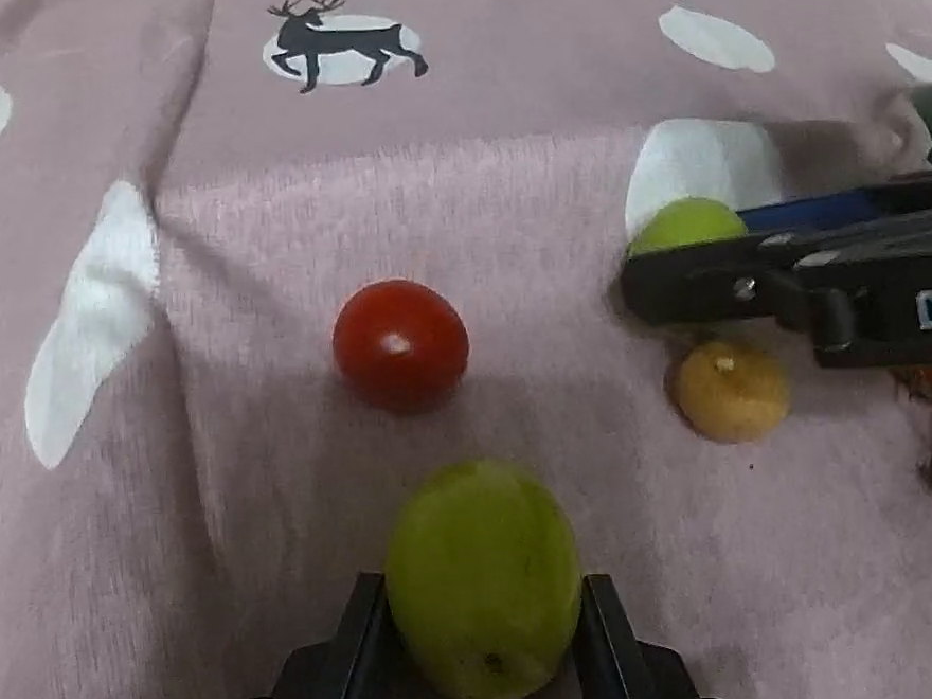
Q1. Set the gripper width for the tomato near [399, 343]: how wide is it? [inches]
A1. 1.2in.

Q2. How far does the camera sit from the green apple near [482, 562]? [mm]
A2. 101mm.

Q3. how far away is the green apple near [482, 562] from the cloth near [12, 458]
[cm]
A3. 12.3cm.

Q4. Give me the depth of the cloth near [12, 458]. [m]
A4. 0.132m.

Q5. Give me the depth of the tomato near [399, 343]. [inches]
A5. 5.5in.

